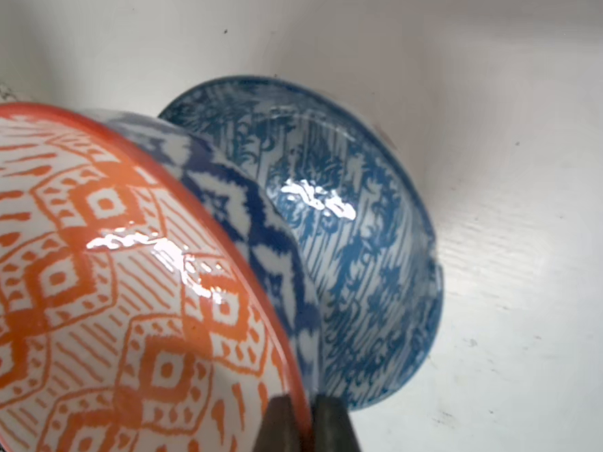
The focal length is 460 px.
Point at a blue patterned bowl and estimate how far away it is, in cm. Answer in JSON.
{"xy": [322, 163], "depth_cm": 13.0}
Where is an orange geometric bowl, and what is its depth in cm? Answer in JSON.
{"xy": [117, 342], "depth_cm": 15.3}
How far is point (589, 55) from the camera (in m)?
0.147
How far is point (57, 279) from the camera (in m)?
0.145
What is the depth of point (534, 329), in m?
0.182
